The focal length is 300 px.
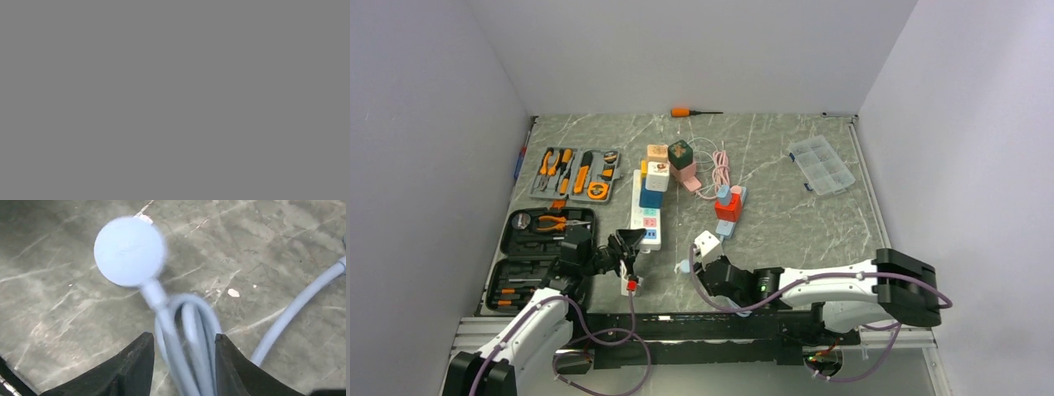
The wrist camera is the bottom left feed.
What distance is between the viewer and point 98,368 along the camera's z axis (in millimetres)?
98

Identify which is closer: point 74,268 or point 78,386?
point 78,386

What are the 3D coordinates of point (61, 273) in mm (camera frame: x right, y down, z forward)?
(-75, -16, 208)

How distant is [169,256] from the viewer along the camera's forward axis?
20.7cm

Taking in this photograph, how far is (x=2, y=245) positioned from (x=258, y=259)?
0.570ft

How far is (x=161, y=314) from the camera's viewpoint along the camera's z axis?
0.568ft

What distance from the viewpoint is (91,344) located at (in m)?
0.203

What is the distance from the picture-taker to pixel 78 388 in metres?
0.081

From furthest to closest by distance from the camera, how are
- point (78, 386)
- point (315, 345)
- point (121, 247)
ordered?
point (315, 345), point (121, 247), point (78, 386)

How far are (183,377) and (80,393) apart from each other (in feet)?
0.364

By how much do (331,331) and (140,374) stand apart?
0.151m

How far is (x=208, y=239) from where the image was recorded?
20.8cm

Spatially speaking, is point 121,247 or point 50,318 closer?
point 121,247

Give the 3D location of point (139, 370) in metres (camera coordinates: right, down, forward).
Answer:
(-0.012, 0.026, 0.108)

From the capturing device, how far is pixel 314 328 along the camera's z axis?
0.659ft

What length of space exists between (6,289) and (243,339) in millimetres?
162

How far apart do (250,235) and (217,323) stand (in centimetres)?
6.6

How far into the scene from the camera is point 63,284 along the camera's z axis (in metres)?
0.207

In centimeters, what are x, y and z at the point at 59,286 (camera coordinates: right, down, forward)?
(-7.5, -0.8, 20.7)

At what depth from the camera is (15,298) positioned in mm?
207

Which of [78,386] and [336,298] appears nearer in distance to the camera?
[78,386]

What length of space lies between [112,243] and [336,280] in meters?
0.153

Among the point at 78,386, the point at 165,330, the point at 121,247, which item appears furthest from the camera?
the point at 165,330
